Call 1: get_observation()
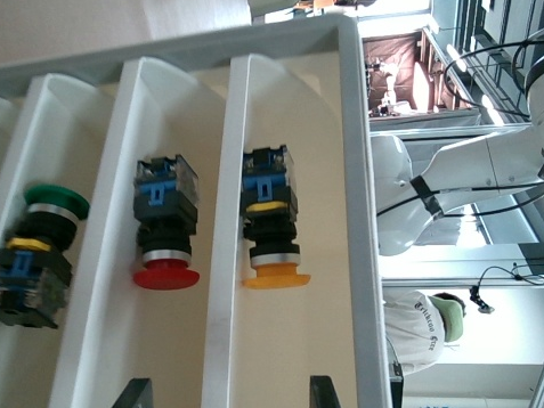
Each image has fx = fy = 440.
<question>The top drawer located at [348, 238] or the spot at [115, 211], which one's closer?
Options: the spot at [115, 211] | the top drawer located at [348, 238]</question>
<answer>the top drawer located at [348, 238]</answer>
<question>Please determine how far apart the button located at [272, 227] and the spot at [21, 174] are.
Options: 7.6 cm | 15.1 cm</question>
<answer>15.1 cm</answer>
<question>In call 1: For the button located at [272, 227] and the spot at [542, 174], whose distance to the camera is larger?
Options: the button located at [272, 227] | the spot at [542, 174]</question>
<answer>the spot at [542, 174]</answer>
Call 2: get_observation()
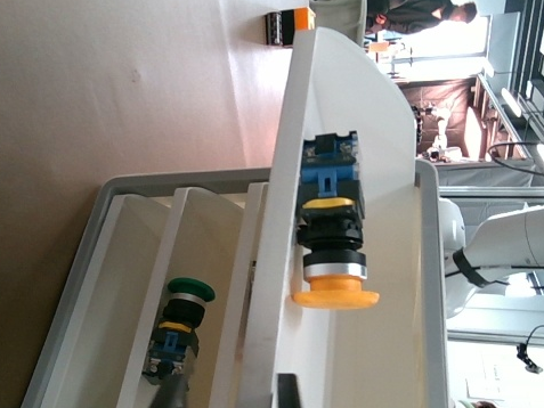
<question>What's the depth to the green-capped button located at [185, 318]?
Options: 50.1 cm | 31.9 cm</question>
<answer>31.9 cm</answer>
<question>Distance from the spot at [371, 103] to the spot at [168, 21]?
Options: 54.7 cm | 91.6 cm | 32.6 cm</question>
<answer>32.6 cm</answer>
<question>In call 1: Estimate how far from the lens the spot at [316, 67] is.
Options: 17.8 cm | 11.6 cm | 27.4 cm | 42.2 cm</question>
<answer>27.4 cm</answer>
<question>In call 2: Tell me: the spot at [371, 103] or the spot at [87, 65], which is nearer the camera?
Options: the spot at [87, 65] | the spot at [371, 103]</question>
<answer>the spot at [371, 103]</answer>
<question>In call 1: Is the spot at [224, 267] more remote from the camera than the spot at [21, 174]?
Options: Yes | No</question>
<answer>No</answer>
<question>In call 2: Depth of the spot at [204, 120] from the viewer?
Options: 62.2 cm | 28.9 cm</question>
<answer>62.2 cm</answer>
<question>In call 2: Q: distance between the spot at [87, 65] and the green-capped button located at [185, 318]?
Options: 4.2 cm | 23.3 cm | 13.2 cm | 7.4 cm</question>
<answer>23.3 cm</answer>
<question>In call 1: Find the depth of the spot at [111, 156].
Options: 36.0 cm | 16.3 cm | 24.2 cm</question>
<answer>24.2 cm</answer>
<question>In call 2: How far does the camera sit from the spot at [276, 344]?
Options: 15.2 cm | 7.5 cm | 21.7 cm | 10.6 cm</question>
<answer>15.2 cm</answer>
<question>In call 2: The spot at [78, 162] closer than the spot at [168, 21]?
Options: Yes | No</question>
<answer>Yes</answer>
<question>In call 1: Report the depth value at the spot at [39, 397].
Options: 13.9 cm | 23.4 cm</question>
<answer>23.4 cm</answer>
